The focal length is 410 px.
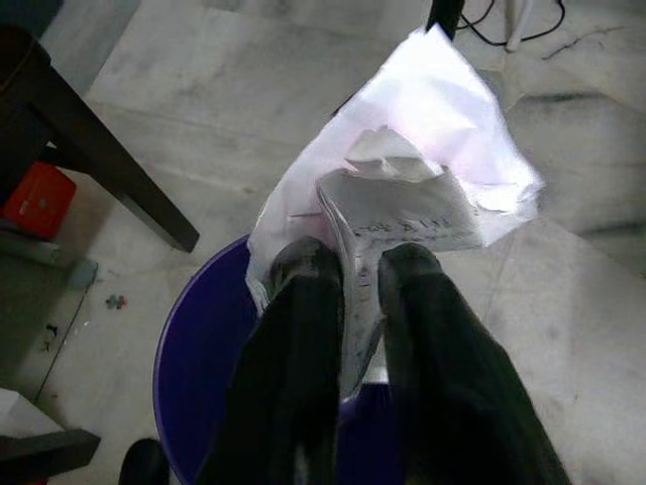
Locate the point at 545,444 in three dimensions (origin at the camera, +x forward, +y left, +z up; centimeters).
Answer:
(6.1, -3.3, -3.1)

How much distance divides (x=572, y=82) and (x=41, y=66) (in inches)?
34.40

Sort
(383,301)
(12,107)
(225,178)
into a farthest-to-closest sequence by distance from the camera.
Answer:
1. (225,178)
2. (12,107)
3. (383,301)

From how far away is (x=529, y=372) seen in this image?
2.033 ft

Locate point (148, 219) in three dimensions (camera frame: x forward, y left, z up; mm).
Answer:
(582, 251, 27)

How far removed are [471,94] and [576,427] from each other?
26.18 inches

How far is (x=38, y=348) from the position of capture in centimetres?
65.3

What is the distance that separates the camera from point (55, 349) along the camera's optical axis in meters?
0.65

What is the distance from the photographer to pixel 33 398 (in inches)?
24.61

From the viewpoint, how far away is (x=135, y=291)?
68.1 cm

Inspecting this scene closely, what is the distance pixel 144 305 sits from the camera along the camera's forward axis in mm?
672

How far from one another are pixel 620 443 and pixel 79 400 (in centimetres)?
80.2

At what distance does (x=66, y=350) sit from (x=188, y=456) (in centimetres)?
43.0

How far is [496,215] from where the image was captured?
119 mm

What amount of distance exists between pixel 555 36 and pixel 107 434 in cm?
108.5

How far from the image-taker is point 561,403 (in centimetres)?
60.3

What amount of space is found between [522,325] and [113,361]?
2.130ft

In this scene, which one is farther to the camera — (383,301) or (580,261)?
(580,261)

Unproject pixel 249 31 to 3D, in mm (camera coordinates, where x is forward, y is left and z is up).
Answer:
(857, 158, 437)

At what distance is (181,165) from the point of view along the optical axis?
76.0 centimetres

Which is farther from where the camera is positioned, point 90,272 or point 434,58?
point 90,272

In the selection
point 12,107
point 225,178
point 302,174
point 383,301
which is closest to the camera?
point 383,301

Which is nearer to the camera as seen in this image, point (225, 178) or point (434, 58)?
point (434, 58)
